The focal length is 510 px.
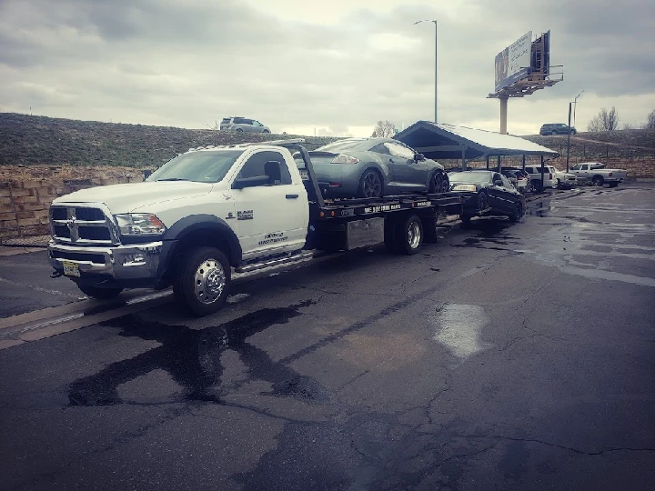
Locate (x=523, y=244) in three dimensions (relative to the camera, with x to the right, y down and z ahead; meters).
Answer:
(4.84, -0.03, 12.48)

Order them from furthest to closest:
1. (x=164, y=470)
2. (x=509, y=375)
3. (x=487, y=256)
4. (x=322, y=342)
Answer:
(x=487, y=256) > (x=322, y=342) > (x=509, y=375) > (x=164, y=470)

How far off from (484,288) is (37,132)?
32.9 meters

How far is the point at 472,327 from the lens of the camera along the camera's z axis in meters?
5.91

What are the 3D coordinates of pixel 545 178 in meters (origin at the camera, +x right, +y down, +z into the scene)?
(14.94, -4.59, 34.69)

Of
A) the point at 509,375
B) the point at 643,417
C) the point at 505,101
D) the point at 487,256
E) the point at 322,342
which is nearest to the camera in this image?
the point at 643,417

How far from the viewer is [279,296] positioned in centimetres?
748

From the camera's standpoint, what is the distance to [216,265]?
21.3 feet

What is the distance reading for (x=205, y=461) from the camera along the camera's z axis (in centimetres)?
324

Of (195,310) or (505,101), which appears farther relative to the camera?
(505,101)

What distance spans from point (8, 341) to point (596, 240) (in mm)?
12734

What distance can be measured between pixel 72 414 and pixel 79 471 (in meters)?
0.88

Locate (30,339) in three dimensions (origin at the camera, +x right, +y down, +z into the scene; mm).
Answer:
(-3317, 1051, 5648)

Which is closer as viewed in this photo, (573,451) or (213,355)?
(573,451)

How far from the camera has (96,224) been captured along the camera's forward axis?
5.84 meters

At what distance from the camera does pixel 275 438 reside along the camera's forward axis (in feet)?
11.5

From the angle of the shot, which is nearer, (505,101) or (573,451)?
(573,451)

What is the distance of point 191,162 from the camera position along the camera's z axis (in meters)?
7.46

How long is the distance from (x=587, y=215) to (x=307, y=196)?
577 inches

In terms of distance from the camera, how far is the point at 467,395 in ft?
13.6

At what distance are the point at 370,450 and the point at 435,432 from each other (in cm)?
54

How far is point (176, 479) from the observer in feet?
10.0

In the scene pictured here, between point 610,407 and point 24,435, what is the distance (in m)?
4.37
